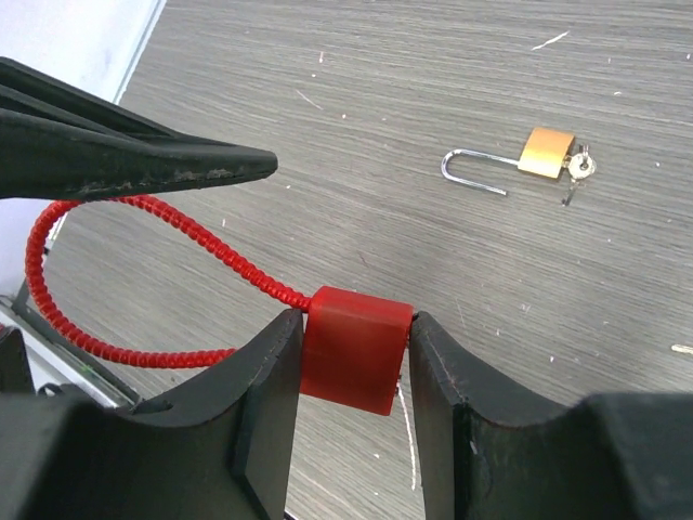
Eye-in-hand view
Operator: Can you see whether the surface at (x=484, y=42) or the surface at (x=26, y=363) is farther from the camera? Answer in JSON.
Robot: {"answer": "surface at (x=484, y=42)"}
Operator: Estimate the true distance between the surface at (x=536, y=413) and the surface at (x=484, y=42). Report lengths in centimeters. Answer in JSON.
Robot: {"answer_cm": 33.4}
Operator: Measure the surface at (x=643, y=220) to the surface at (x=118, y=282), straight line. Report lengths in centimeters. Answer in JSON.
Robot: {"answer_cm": 44.1}
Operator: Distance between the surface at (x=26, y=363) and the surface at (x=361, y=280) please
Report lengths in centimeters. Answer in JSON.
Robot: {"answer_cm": 21.8}
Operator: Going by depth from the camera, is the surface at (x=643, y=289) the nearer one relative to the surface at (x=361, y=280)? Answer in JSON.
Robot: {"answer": true}
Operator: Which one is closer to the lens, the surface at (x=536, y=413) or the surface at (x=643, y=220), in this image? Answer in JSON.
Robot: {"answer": "surface at (x=536, y=413)"}
